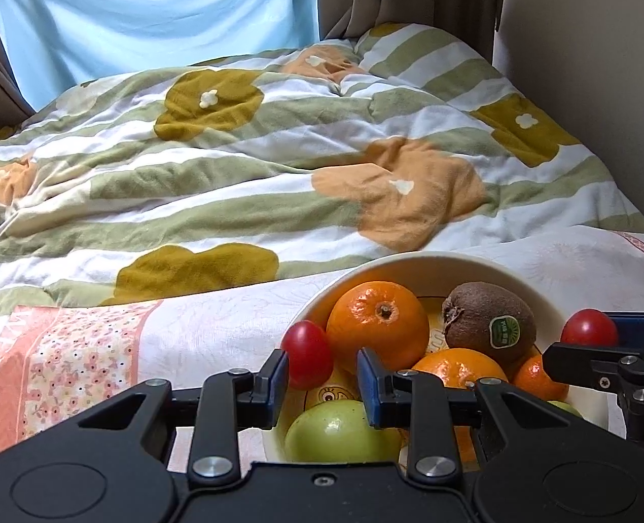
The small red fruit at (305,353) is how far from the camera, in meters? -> 0.196 meters.
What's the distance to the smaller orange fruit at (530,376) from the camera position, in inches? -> 7.1 inches.
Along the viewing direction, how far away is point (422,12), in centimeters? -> 93.4 centimeters.
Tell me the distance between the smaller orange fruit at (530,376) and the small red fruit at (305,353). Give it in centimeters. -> 12.7 centimeters.
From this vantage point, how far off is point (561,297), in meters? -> 0.250 meters.
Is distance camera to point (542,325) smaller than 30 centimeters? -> Yes.
